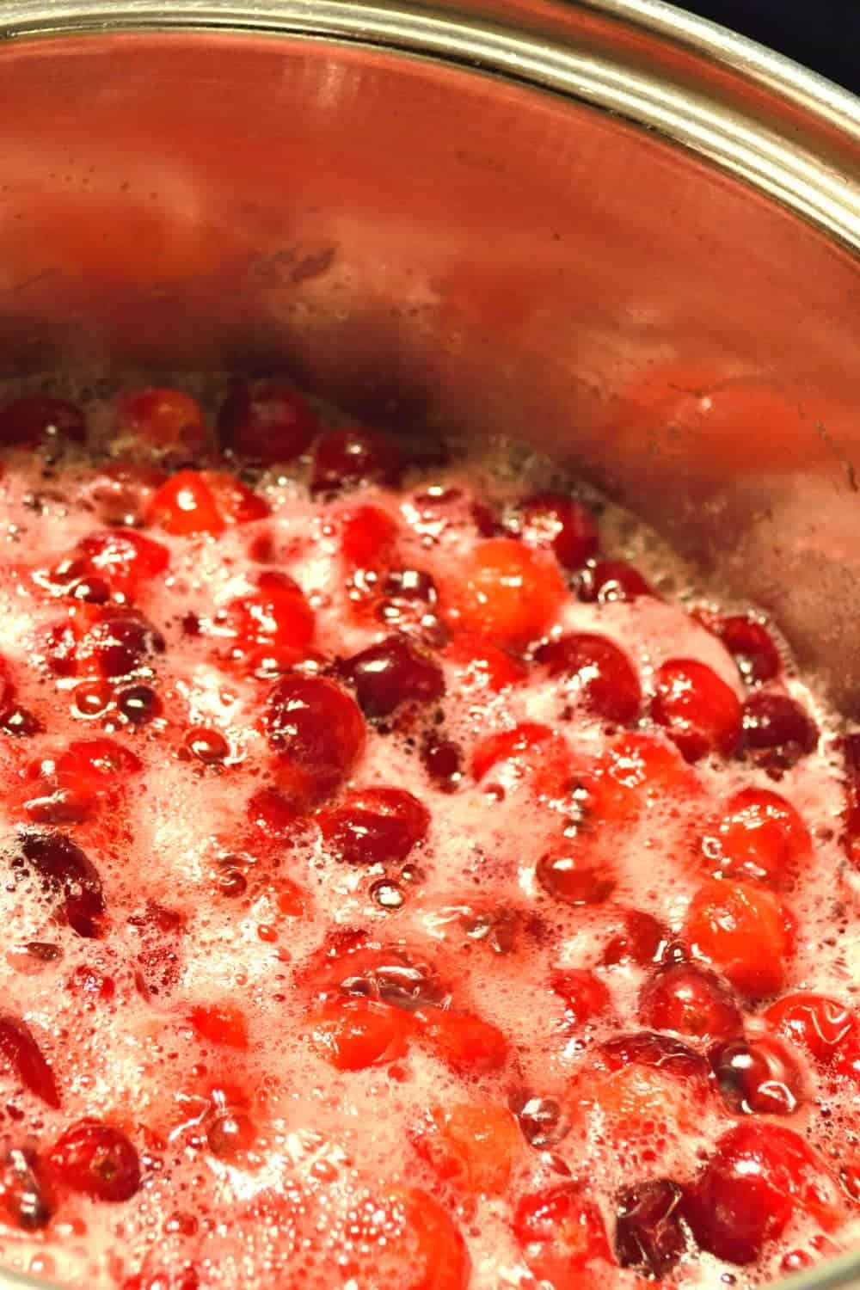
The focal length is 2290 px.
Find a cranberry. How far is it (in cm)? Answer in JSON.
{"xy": [756, 1191], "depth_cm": 26.9}
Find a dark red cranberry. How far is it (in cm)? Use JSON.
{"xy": [314, 735], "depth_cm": 30.8}
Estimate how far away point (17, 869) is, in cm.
28.8
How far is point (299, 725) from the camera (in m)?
0.31
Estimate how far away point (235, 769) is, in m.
0.31
